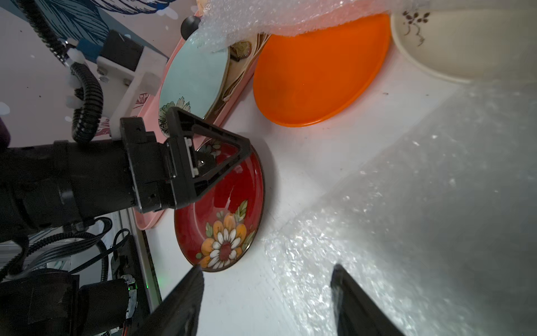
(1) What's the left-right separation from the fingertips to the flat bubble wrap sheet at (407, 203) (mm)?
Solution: 106 right
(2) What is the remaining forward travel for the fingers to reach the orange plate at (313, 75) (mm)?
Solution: 169
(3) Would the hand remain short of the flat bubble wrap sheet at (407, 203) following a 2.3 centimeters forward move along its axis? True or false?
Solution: True.
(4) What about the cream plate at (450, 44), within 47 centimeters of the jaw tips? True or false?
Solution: True.
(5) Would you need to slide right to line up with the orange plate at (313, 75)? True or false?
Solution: True.
